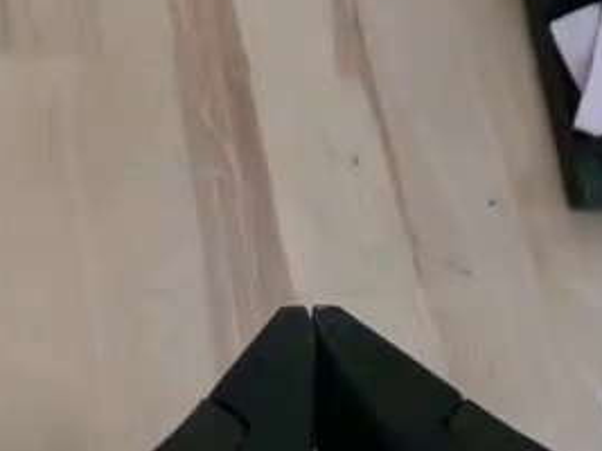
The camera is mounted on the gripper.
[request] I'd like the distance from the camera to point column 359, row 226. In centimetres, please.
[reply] Roughly 24.0 centimetres.
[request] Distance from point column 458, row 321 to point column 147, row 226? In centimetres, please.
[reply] Straight line: 10.8 centimetres.
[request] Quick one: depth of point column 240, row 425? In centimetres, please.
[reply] 6.9 centimetres.
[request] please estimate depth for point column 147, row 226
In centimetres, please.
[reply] It's roughly 20.5 centimetres from the lens.
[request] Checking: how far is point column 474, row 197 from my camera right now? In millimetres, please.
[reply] About 268 millimetres.
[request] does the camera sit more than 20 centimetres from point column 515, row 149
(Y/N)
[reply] Y.
